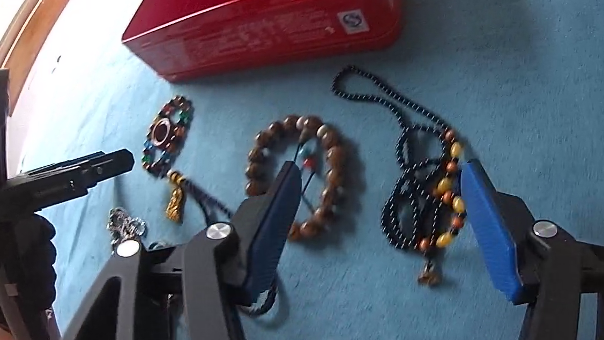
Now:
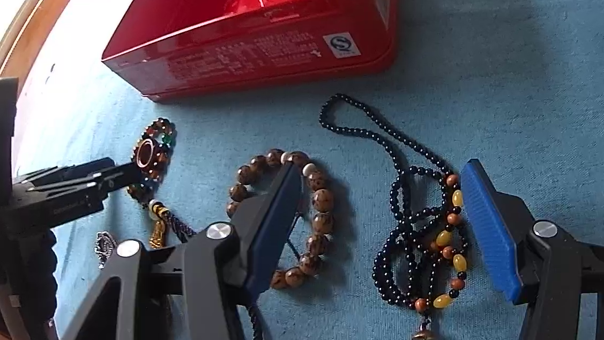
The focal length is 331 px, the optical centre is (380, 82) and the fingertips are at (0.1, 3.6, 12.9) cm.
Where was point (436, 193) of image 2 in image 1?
[436, 146]
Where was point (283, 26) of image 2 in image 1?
[301, 4]
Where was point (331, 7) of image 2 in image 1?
out of view
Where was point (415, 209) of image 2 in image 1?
[418, 160]
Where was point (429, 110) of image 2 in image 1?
[430, 78]
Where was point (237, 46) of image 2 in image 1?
[258, 23]
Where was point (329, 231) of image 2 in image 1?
[341, 184]
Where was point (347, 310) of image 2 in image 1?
[357, 259]
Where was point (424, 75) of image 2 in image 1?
[425, 48]
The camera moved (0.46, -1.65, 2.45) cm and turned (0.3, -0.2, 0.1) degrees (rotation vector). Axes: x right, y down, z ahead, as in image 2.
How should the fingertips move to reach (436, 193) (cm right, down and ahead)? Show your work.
In image 1: (436, 146)
Lens distortion: too large to triangulate
Estimated depth ≈ 14.8 cm
Right of the camera ≈ 2.6 cm
Down from the camera ≈ 5.2 cm
From the fingertips = (right, down, depth) - fingertips = (2.6, 5.2, 14.8) - (0.1, 3.6, 12.9) = (2.5, 1.6, 1.9) cm
Between the fingers? no
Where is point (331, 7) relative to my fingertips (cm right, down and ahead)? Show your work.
In image 1: out of view, so can't triangulate
Estimated depth ≈ 15.0 cm
Right of the camera = (x - centre x) * depth / focal length = (331 - 380) * 15.0 / 331 = -2.2 cm
Down from the camera = (y - centre y) * depth / focal length = (7 - 82) * 15.0 / 331 = -3.4 cm
From the fingertips = (right, down, depth) - fingertips = (-2.2, -3.4, 15.0) - (0.1, 3.6, 12.9) = (-2.3, -7.0, 2.1) cm
Between the fingers? no
